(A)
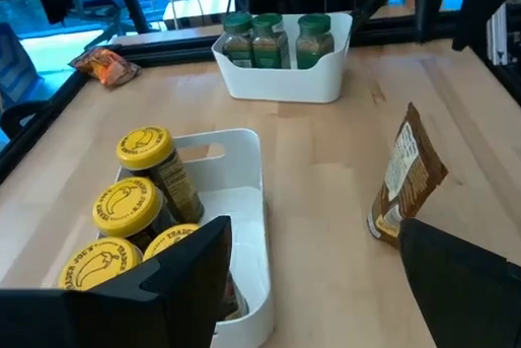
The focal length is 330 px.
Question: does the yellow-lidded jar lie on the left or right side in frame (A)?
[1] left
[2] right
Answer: [1] left

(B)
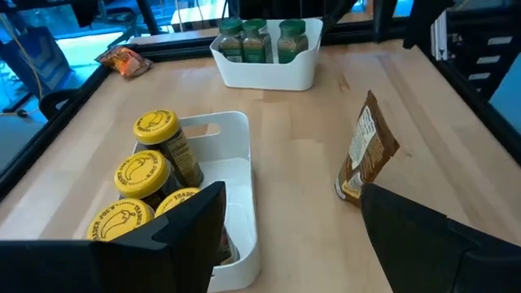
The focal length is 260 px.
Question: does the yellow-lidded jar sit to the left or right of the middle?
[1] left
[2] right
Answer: [1] left

